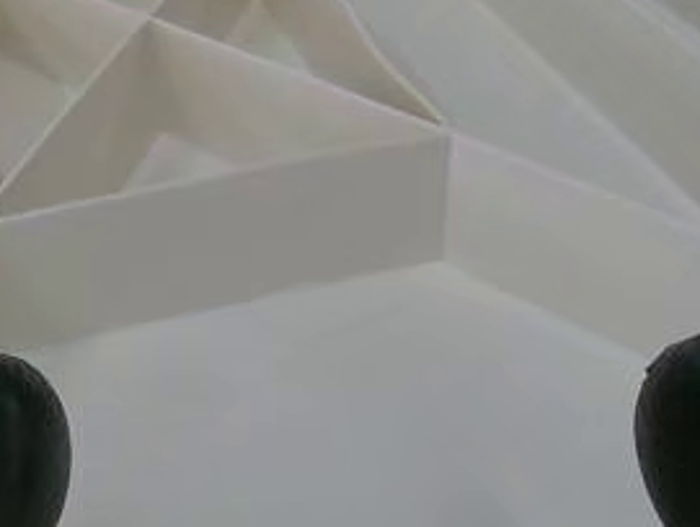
* **depth to the surface at column 644, row 246:** 0.204m
* **nearest pick (the surface at column 205, row 52, the surface at column 280, row 492):** The surface at column 280, row 492
* **the surface at column 205, row 52–the surface at column 644, row 246 distance:** 0.114m
* **depth of the surface at column 55, row 192:** 0.217m
* **depth reading for the surface at column 280, row 81:** 0.246m
* **lens-to-surface at column 52, row 231 distance:** 0.195m
